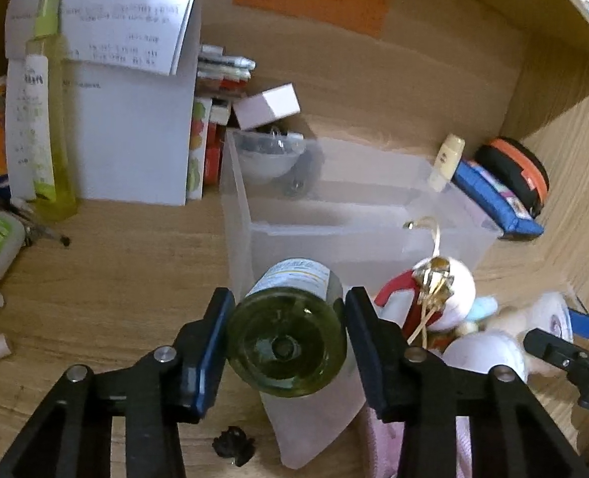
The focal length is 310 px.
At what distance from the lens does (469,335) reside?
0.183 m

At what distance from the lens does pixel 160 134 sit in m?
0.259

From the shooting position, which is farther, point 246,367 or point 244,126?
point 244,126

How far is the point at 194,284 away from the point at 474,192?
0.434m

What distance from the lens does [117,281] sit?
212 millimetres

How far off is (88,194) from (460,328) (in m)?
0.382

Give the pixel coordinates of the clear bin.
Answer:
[342, 214]

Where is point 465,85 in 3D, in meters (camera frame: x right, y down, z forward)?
(0.293, -0.256, 0.422)

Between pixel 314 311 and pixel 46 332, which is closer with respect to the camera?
pixel 314 311

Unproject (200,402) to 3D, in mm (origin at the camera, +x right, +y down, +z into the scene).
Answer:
(-23, 42, 68)

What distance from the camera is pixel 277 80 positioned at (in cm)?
37.0

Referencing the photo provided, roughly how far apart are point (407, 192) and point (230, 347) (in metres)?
0.363

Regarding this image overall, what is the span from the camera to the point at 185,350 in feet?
0.271

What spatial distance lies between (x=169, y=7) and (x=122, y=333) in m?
0.227

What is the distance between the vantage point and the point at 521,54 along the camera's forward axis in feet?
1.274

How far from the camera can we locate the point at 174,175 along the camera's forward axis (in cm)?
28.8

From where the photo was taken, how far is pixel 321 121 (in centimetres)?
42.1

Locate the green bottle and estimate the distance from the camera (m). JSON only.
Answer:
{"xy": [289, 335], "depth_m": 0.100}

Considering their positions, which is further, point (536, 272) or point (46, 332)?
point (536, 272)
